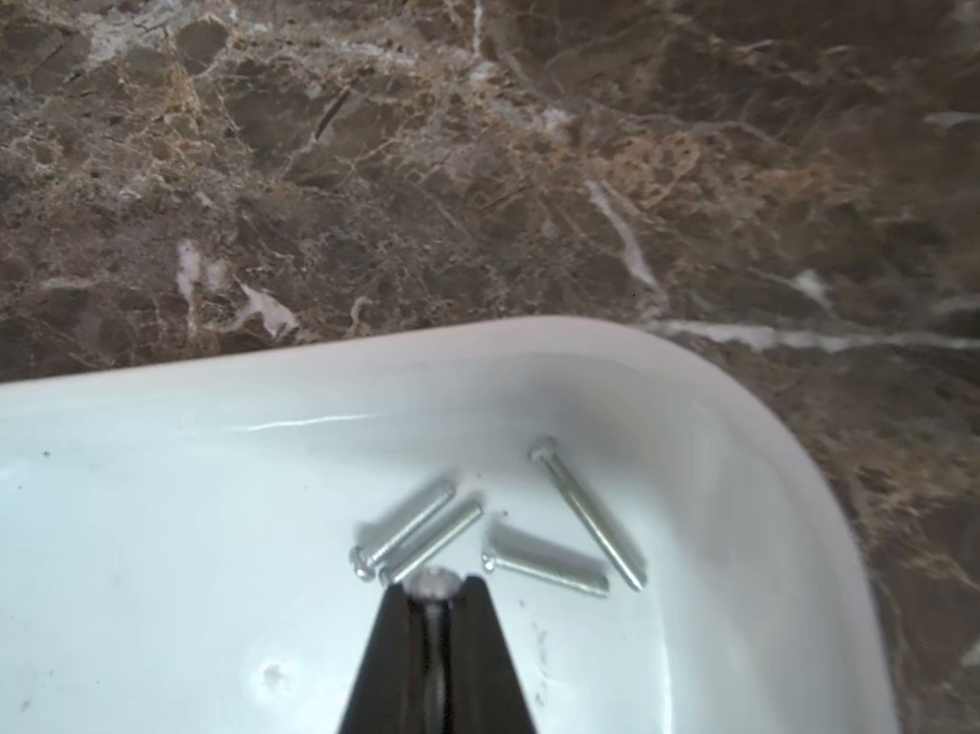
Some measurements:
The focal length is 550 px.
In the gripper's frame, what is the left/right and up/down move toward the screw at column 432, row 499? 0.2cm to the right, 2.8cm down
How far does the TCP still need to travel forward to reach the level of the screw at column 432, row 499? about 5.4cm
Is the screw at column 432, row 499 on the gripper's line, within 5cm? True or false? true
